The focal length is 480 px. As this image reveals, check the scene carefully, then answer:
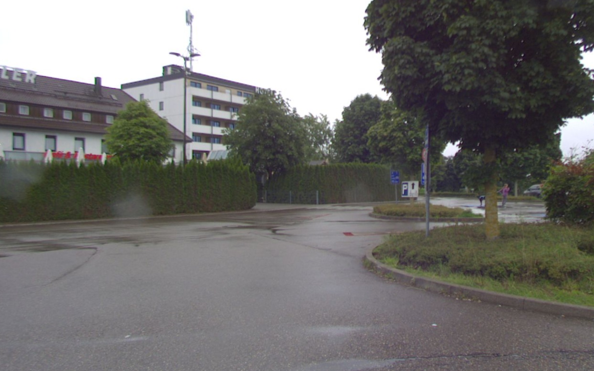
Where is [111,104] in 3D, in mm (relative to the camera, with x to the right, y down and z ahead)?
(-20285, -8832, 55225)

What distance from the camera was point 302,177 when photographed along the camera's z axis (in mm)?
35425

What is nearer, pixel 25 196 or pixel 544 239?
pixel 544 239

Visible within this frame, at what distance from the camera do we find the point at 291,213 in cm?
3601

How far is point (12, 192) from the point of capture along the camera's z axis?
79.2ft

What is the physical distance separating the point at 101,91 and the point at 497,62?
54.9 meters

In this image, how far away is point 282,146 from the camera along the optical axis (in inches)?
1385

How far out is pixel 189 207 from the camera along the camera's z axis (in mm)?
28403

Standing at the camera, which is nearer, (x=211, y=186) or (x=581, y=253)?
(x=581, y=253)

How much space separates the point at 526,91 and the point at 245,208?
24.6 m

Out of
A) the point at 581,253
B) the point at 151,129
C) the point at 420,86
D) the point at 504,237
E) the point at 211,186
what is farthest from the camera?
the point at 151,129

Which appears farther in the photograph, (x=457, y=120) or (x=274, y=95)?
(x=274, y=95)

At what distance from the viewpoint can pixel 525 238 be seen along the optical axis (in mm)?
7551

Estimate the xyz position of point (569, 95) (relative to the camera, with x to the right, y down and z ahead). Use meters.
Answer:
(4.05, -1.30, 6.62)

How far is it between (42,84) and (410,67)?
52.8 metres

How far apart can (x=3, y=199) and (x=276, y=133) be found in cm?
1675

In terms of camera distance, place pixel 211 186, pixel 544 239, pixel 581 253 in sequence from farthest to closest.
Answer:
pixel 211 186 > pixel 544 239 > pixel 581 253

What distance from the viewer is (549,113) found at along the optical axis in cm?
713

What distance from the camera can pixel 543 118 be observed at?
23.9 feet

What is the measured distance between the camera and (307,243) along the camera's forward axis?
39.7 feet

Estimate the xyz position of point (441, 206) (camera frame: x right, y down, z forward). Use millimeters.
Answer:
(7065, 1005, 22604)

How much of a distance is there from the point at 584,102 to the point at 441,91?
81.5 inches

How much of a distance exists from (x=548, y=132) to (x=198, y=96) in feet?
244
